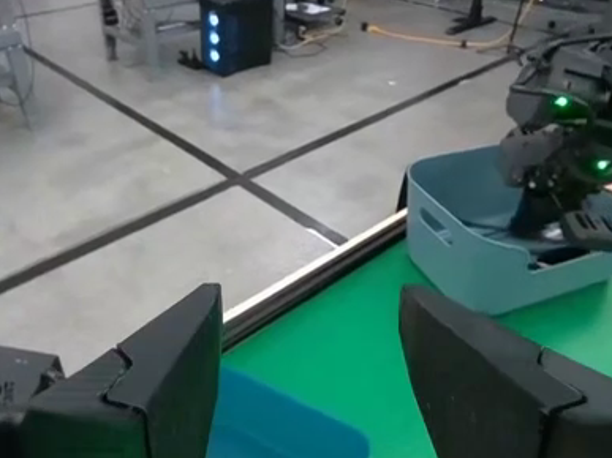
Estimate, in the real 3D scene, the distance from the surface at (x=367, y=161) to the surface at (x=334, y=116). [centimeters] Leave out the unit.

52.5

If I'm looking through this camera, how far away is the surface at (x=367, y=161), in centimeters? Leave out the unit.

250.6

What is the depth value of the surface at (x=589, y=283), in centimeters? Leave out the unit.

61.9

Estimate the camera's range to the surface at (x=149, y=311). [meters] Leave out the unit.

1.655

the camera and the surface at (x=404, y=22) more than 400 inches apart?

no

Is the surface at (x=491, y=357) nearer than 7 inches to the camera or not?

yes

